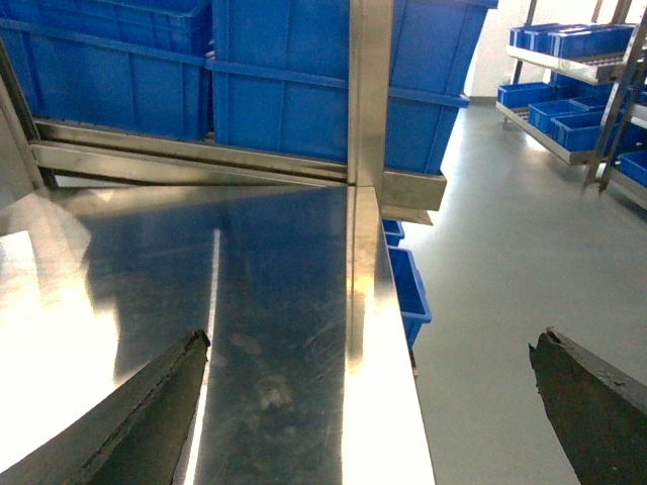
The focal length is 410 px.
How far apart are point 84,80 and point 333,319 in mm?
724

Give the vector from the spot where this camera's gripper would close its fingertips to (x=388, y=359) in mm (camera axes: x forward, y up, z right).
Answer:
(273, -77, 45)

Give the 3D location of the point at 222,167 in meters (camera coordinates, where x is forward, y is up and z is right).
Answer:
(0.755, 0.158, -0.200)

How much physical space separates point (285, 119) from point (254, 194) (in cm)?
16.4

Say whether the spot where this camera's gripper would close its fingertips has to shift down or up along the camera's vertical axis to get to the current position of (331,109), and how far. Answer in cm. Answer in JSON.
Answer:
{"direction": "up", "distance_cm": 28.5}

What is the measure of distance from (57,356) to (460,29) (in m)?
0.727

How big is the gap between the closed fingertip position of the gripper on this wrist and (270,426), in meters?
0.246

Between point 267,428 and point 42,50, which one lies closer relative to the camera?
point 267,428

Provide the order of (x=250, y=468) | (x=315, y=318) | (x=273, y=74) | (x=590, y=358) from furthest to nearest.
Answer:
(x=273, y=74) → (x=315, y=318) → (x=250, y=468) → (x=590, y=358)

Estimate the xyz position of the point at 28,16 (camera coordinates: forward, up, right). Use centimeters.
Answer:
(73.4, 42.6, -54.5)

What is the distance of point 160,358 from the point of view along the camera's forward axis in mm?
90

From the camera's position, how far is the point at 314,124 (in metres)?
0.761

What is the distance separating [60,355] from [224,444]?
0.643ft

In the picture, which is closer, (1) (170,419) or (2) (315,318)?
(1) (170,419)

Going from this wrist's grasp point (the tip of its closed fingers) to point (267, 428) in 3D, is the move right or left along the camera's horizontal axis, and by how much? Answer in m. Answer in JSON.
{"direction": "left", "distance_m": 0.057}

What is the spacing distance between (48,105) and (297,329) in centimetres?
77.2

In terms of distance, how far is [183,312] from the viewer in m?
0.432

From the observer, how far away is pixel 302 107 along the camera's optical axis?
0.745 metres

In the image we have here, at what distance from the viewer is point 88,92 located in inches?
31.28

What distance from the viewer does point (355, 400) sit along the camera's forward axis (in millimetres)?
334

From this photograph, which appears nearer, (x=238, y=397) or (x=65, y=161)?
(x=238, y=397)

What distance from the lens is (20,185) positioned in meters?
0.738

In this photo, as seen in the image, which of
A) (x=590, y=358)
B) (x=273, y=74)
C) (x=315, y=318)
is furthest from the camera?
(x=273, y=74)

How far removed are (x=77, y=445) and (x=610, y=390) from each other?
0.093 m

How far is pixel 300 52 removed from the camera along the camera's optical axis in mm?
698

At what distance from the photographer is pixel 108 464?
0.068 meters

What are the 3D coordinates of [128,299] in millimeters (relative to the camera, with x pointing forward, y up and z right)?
(450, -54, -224)
